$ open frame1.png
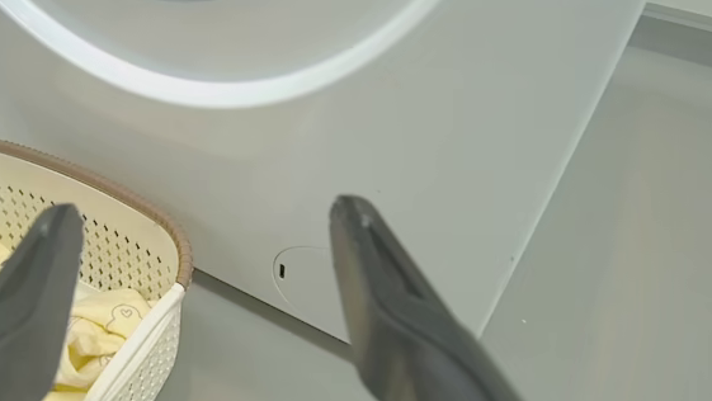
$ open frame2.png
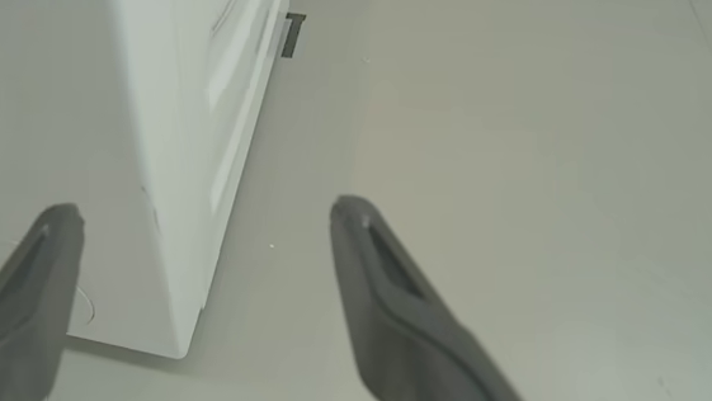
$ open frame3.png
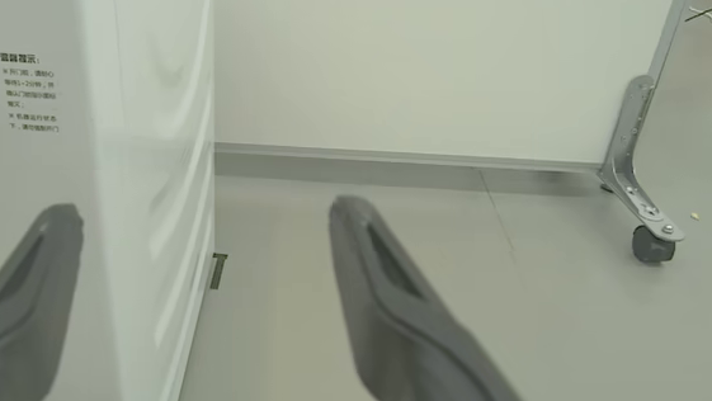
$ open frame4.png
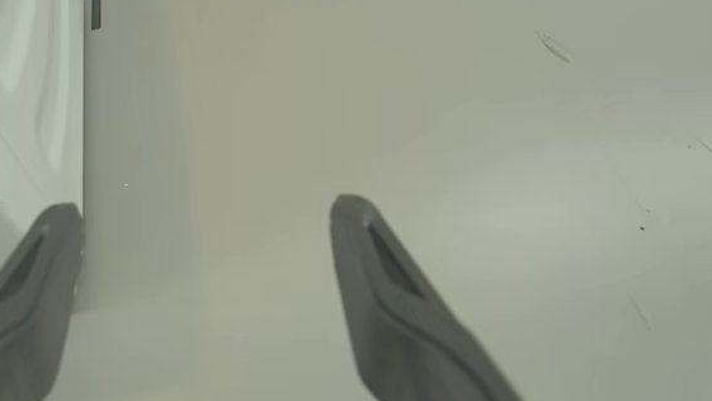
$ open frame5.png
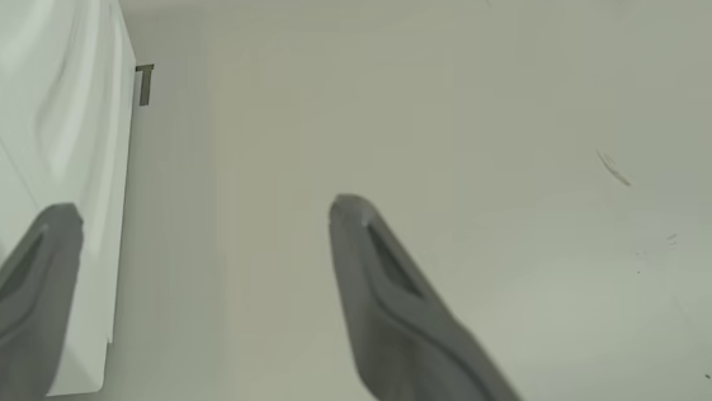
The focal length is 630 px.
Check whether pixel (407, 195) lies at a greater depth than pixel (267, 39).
nope

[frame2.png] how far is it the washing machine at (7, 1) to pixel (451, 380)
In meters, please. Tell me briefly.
Estimated: 0.179 metres.

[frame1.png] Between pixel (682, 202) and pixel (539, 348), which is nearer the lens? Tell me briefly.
Pixel (539, 348) is closer to the camera.

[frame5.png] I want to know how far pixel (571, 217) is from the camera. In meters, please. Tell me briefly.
Roughly 0.579 metres from the viewpoint.

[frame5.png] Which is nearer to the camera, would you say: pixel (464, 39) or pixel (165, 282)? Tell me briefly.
Going with pixel (165, 282).

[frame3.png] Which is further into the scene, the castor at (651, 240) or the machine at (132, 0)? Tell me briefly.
The castor is further.

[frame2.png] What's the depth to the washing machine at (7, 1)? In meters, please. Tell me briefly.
Around 0.181 metres.

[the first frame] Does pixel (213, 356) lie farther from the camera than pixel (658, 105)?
nope

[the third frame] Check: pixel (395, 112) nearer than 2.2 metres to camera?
yep

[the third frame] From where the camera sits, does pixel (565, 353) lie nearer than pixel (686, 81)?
yep

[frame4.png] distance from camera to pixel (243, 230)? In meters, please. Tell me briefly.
The depth is 0.509 metres.

